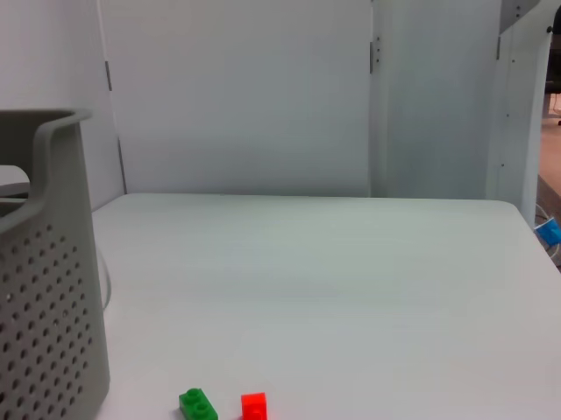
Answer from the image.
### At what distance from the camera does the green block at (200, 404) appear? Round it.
approximately 34 centimetres

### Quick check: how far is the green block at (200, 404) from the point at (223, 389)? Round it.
approximately 3 centimetres

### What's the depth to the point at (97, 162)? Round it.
approximately 79 centimetres

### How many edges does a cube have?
A cube has twelve edges.

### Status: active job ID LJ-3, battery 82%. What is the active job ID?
LJ-3

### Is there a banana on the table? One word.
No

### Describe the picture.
A white table with pale panels behind it holds a gray perforated basket on the left and small green and red blocks near the front.

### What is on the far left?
It is a gray plastic basket with small round holes in its side.

